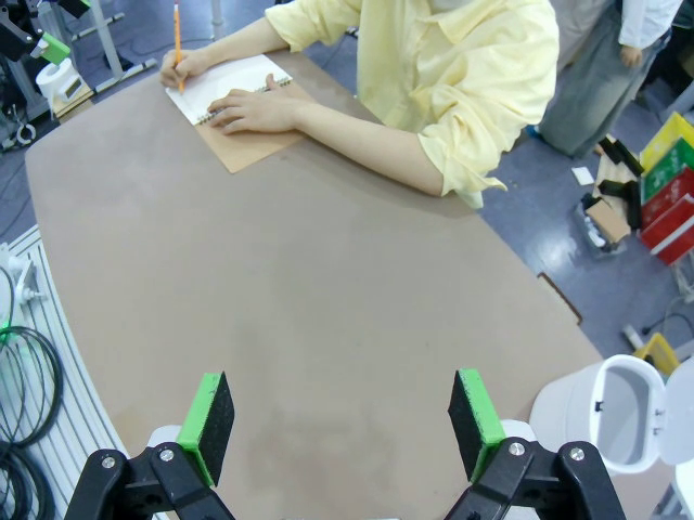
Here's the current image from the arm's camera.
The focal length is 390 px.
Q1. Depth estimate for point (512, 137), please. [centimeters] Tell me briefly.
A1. Its depth is about 54.2 cm.

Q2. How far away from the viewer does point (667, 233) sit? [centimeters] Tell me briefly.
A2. 160.3 cm or so.

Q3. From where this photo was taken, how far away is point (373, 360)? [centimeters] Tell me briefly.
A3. The depth is 47.4 cm.

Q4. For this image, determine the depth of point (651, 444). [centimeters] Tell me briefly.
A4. Depth: 32.1 cm.

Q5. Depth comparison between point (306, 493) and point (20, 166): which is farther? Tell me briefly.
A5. Point (20, 166) is more distant.

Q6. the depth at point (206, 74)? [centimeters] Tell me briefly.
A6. Approximately 67.5 cm.

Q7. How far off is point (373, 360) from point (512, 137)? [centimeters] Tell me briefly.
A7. They're about 38.9 cm apart.

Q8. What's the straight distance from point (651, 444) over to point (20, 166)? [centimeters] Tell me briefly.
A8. Somewhere around 263.3 cm.

